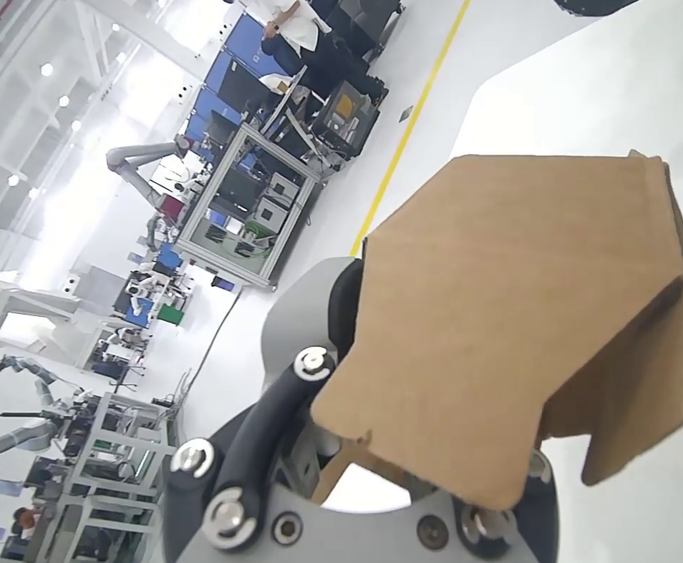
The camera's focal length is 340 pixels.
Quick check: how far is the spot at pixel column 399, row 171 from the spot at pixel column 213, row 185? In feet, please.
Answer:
about 5.3 ft
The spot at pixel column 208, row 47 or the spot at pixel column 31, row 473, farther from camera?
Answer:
the spot at pixel column 208, row 47
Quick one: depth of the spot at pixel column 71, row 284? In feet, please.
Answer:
about 21.8 ft
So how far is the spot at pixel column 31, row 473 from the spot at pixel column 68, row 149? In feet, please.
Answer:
about 18.7 ft
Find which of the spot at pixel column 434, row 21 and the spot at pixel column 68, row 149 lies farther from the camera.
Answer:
the spot at pixel column 68, row 149
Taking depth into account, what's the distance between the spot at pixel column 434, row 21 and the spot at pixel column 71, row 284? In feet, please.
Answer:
about 24.4 ft
